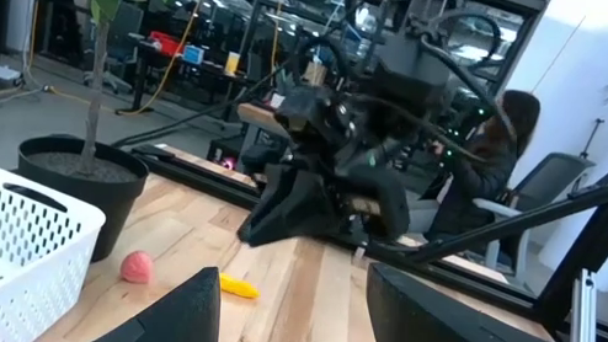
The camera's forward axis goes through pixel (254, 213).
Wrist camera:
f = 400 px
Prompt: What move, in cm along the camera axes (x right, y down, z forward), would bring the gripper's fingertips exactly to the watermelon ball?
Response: (-12.8, 3.2, 28.9)

